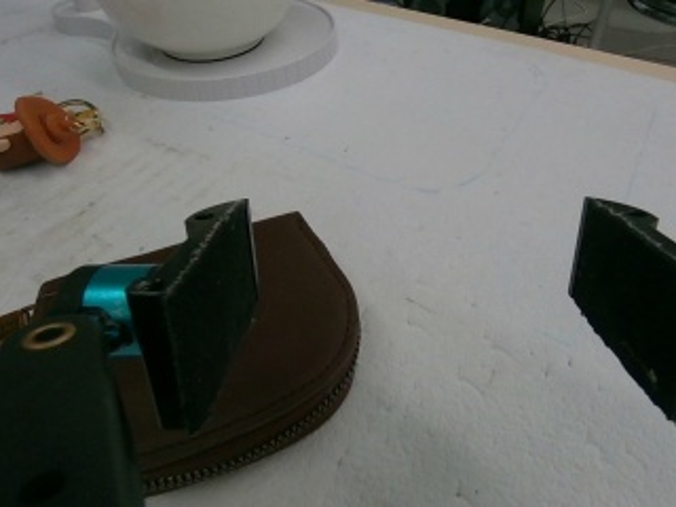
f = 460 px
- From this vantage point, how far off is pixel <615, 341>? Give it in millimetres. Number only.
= 93
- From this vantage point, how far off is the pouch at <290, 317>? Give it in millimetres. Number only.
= 151
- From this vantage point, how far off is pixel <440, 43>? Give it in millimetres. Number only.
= 358
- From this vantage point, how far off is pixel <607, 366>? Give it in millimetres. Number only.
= 160
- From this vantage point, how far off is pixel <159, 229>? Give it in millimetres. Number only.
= 227
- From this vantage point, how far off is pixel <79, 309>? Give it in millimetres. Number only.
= 81
